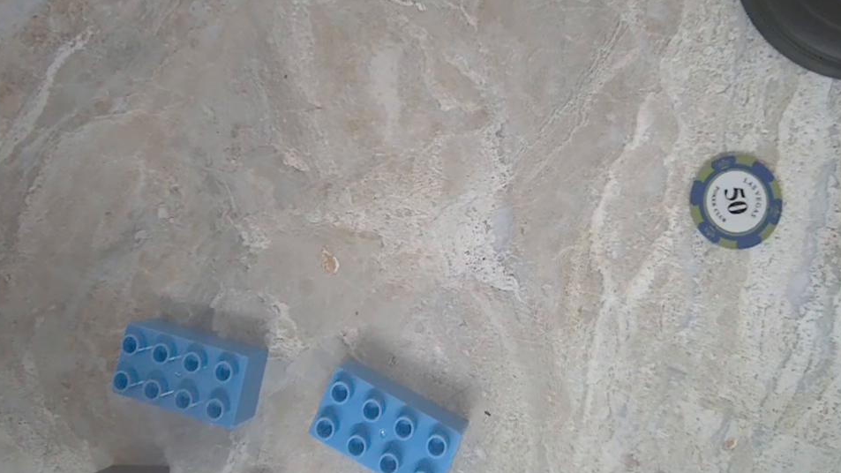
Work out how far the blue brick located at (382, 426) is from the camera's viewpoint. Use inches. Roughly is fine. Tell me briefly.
Estimated at 10 inches.
